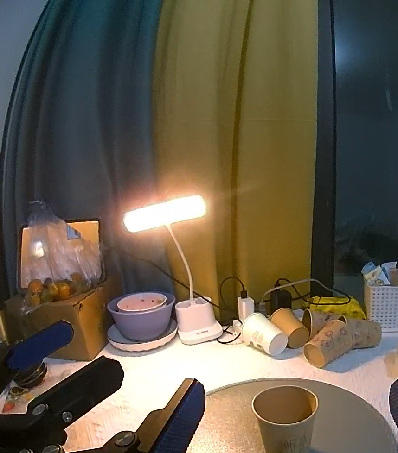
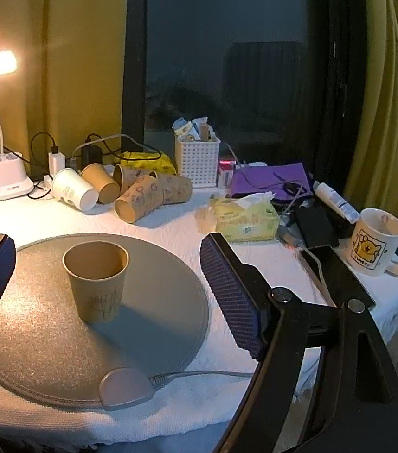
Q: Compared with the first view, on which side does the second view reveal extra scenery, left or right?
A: right
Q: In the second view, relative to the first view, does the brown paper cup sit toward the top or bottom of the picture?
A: top
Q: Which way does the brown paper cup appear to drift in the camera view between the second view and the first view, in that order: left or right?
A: right
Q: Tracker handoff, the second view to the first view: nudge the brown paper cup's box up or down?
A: down
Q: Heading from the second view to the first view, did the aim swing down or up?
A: up
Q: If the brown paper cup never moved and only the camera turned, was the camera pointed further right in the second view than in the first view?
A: yes
